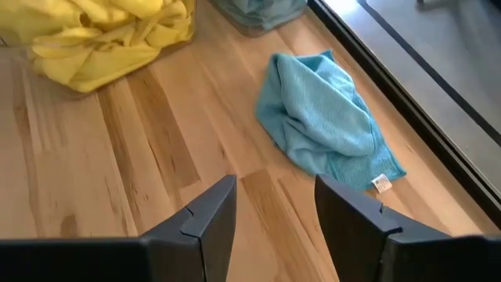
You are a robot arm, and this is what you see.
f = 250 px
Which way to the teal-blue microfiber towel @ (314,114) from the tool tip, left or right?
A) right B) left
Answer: A
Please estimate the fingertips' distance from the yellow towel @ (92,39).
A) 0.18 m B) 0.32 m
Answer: B
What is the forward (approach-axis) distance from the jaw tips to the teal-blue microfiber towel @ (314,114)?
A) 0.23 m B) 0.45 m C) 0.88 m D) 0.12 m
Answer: A
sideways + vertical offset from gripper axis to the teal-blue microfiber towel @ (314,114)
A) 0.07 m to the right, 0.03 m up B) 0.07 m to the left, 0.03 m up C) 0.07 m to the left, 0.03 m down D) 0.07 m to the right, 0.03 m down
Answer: D
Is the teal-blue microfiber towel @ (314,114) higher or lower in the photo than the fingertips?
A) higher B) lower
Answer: A
